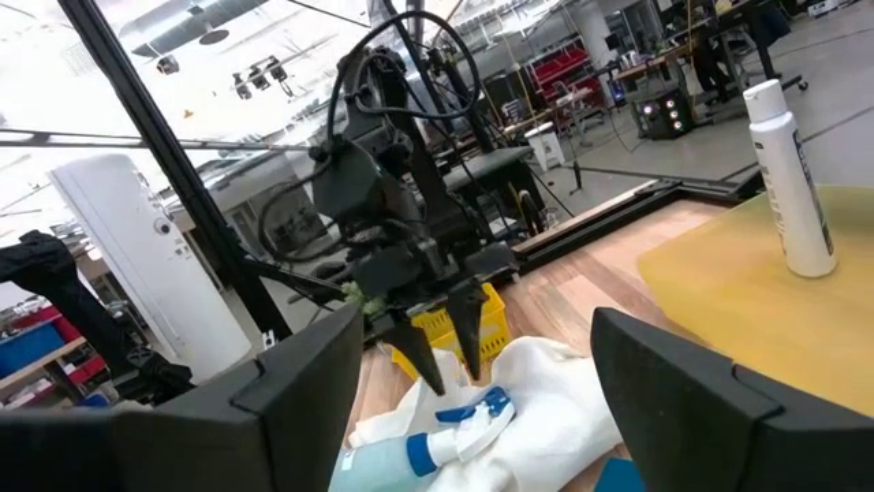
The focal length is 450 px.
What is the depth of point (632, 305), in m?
0.514
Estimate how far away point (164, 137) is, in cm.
68.9
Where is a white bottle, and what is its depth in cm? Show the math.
Location: (806, 237)
Endpoints: (761, 83), (816, 277)
Apparent span = sqrt((816 - 761)**2 + (277 - 83)**2) = 202 px
Physical span ~ 18.4 cm
Distance from the camera = focal length * physical span / apparent span = 450 * 18.4 / 202 = 41.0 cm
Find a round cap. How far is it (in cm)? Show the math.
Location: (762, 96)
Endpoints: (759, 84), (770, 118)
Apparent span = sqrt((770 - 759)**2 + (118 - 84)**2) = 36 px
Physical span ~ 3.1 cm
Distance from the camera = focal length * physical span / apparent span = 450 * 3.1 / 36 = 38.8 cm
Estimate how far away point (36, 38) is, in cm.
320.6
